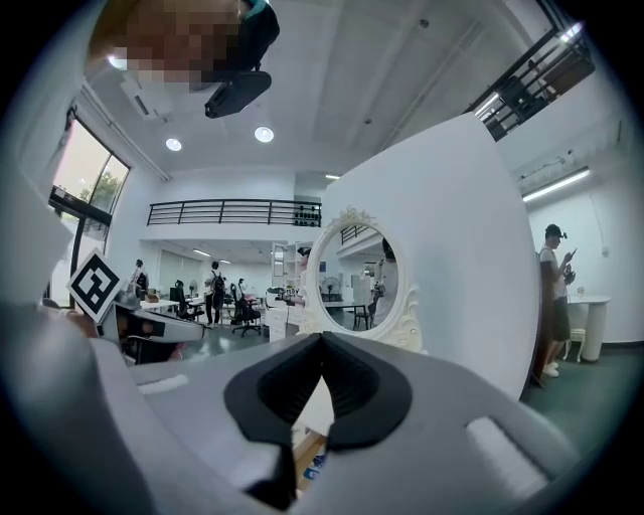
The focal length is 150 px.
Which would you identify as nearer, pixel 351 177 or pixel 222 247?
pixel 351 177

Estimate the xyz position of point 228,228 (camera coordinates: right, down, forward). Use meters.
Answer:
(-2.618, -0.826, 3.925)

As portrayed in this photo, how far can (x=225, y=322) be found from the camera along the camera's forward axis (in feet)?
11.960

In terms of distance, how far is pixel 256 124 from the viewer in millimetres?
3431

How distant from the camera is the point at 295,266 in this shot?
2.690 m

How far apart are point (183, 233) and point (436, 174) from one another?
534.2cm

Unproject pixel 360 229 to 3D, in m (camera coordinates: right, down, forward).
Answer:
(0.220, -0.151, 0.798)

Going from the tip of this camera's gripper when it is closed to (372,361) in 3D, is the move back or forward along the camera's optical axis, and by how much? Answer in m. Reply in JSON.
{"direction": "back", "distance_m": 0.043}

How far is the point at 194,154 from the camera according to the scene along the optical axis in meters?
3.535

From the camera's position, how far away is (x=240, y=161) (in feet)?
13.656

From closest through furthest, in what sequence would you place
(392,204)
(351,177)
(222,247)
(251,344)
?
(392,204), (351,177), (251,344), (222,247)

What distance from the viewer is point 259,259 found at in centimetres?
545.7

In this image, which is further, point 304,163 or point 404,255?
point 304,163

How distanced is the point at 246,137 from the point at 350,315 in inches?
218.62

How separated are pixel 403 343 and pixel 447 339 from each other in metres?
0.272

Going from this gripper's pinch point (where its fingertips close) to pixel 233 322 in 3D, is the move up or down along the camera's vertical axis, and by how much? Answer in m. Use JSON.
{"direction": "down", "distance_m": 1.674}

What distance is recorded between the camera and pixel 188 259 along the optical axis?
4.982 m

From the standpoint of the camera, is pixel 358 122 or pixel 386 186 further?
pixel 358 122

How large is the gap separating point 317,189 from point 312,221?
1571 millimetres

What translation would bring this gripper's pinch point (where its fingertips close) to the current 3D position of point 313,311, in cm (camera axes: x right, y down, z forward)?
(-3.2, 25.4, 72.8)

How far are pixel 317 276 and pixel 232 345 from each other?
2580 millimetres

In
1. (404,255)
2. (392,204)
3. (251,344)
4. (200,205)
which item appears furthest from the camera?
(200,205)

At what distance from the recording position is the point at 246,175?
4347mm

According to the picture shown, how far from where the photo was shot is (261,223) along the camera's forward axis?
166.11 inches

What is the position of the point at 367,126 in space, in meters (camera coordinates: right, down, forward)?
(1.548, -4.282, 3.893)

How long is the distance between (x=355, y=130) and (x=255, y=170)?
142.79 inches

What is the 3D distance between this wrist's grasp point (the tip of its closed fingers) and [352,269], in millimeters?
736
